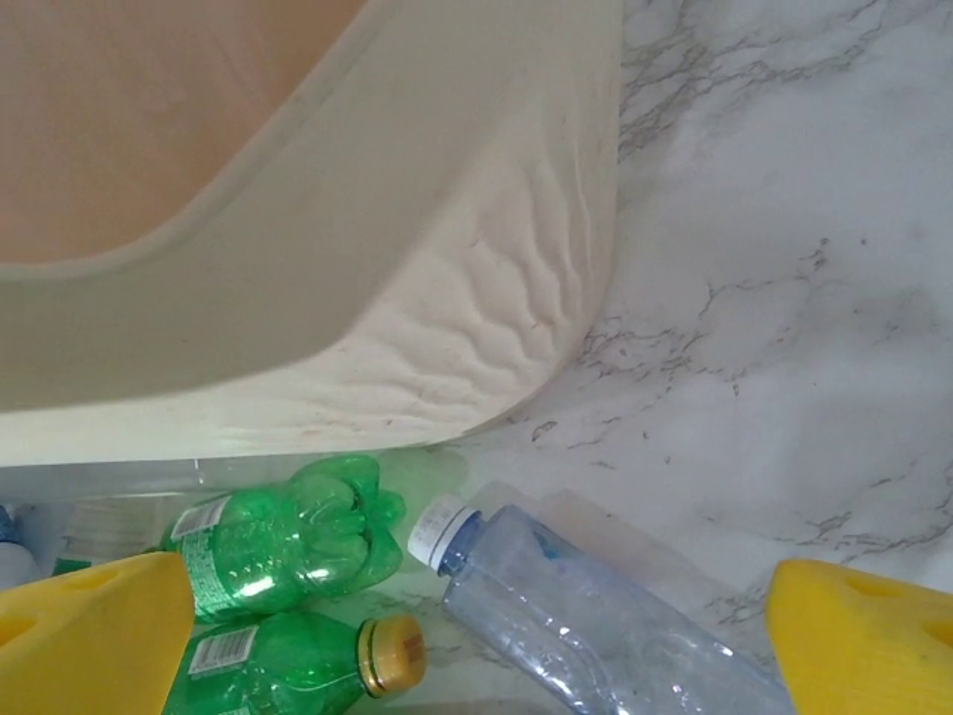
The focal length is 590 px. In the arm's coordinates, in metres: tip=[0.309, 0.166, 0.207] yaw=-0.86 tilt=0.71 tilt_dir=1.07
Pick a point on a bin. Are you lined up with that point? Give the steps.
Bin: pixel (373, 298)
Spot straight below the gripper: (602, 530)
Offset right in the image ≈ -0.016 m
Offset up in the image ≈ 0.047 m
Image right, in the arm's axes = (cos(yaw), sin(yaw)) = (cos(-0.86), sin(-0.86)) = (0.652, -0.758)
Image up, in the arm's axes = (-sin(yaw), cos(yaw)) = (0.758, 0.652)
Move = offset right * image right + offset up * image up = -0.016 * (0.652, -0.758) + 0.047 * (0.758, 0.652) = (0.025, 0.043) m
New position = tip + move = (0.309, 0.166) + (0.025, 0.043) = (0.334, 0.209) m
Length of the move = sqrt(0.025^2 + 0.043^2) = 0.050 m
Lined up (within 0.02 m)? 0.050 >= 0.02, so no
